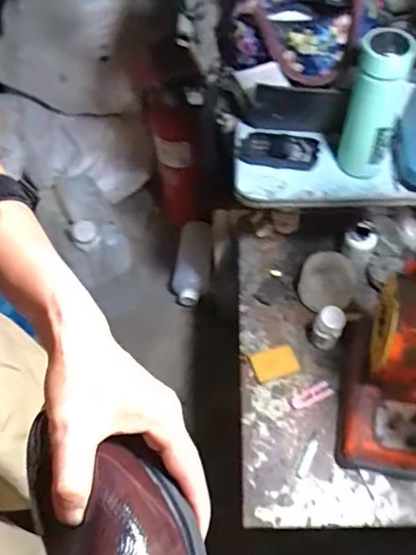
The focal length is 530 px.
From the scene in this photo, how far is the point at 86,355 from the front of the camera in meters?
0.304

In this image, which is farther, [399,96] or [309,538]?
[309,538]

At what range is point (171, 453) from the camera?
0.287m

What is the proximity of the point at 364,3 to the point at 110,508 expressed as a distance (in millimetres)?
679

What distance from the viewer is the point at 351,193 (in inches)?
30.40

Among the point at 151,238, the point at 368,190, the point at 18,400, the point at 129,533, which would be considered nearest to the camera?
the point at 129,533

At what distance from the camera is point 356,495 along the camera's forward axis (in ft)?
2.354

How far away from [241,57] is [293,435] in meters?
0.558

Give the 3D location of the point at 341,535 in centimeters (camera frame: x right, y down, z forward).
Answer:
(27.5, 53.0, 102.9)

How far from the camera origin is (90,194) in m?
1.205

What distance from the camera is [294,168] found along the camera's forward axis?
0.797 meters

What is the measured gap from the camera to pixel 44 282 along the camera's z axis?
0.317 meters

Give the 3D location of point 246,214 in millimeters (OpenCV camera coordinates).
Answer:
(75, -116, 1006)

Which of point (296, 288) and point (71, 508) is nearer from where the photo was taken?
point (71, 508)

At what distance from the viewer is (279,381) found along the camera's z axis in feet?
2.690

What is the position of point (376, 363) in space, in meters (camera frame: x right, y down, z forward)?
(0.215, 0.110, 0.654)

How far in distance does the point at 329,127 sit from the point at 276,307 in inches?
11.87

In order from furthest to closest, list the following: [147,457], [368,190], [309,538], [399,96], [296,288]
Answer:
[309,538] → [296,288] → [368,190] → [399,96] → [147,457]

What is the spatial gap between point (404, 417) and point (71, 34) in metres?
1.162

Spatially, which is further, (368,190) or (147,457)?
(368,190)

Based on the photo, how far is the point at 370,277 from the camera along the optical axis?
90.3 cm

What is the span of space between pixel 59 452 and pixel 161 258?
1.202m

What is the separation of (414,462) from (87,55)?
3.839ft
